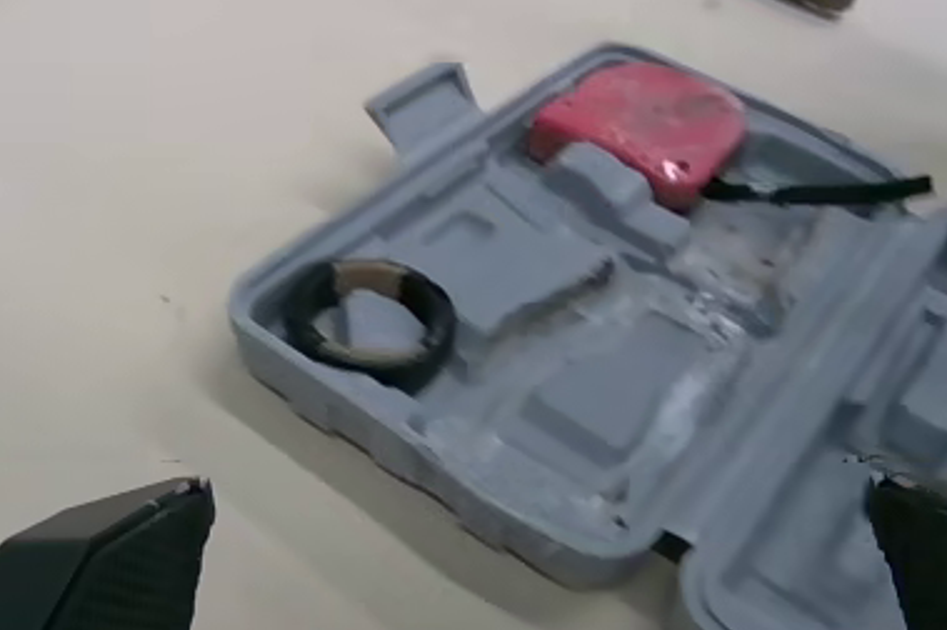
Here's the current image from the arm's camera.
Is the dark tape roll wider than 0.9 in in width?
Yes

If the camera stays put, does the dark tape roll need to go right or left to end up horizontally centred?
Right

